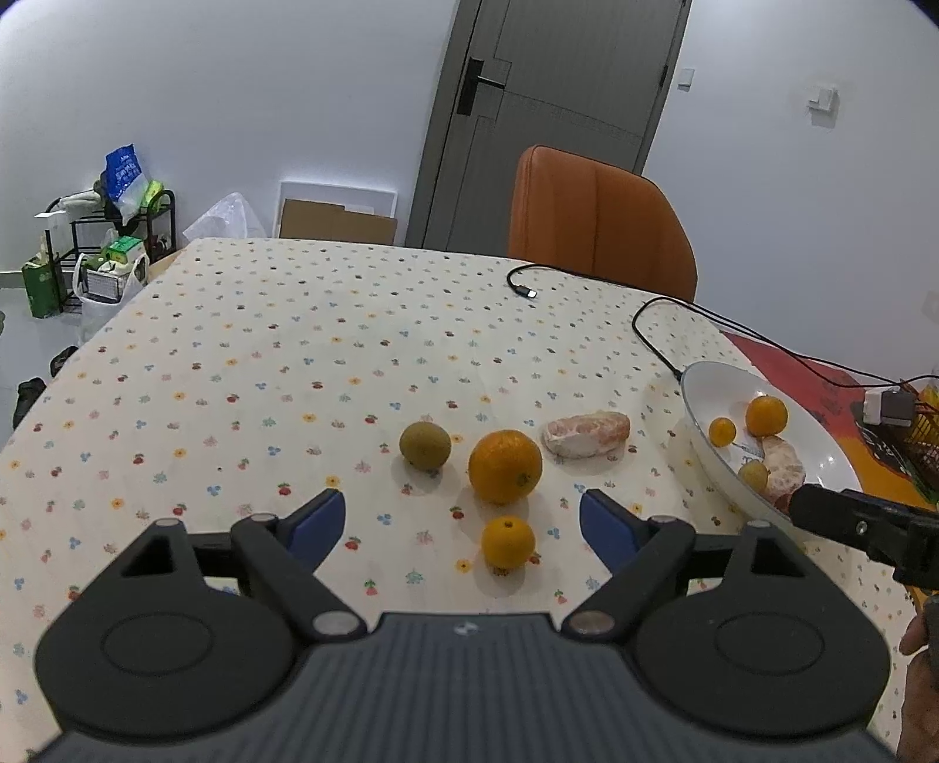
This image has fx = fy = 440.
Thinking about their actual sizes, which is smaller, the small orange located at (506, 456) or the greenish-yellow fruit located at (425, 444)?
The greenish-yellow fruit
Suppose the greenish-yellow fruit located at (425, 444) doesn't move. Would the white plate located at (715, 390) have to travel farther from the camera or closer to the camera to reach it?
Closer
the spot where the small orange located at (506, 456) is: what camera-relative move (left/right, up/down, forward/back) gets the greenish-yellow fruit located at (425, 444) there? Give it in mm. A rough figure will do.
Right 42 mm, then down 5 mm, then back 16 mm
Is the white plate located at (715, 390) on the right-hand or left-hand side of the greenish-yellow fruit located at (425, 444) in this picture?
Right
